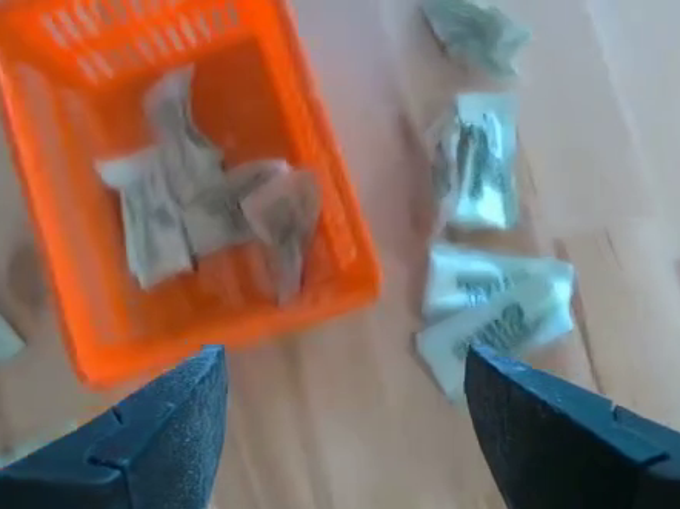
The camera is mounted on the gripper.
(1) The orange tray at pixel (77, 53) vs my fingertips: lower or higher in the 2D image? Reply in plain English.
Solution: In the 2D image, the orange tray at pixel (77, 53) appears higher than the fingertips.
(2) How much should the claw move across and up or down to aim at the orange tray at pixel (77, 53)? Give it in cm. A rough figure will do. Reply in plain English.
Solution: In its own frame, the gripper should go toward the orange tray by 11 centimetres left and 7 centimetres up.
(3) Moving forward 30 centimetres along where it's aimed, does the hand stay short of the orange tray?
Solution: no
